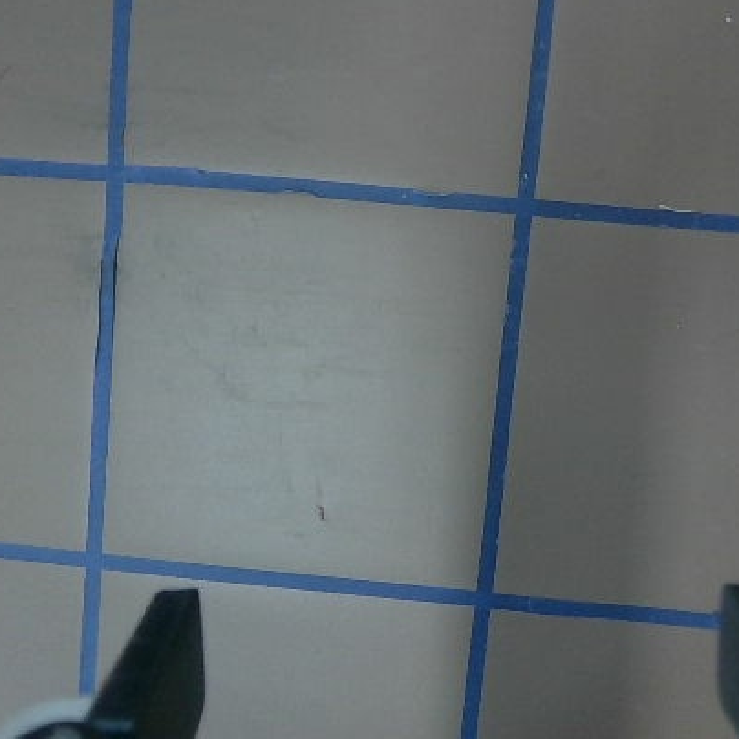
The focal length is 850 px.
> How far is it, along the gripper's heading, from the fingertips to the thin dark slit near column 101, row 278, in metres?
0.351 m
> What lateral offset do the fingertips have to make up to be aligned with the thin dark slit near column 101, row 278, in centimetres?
left 18.4 cm
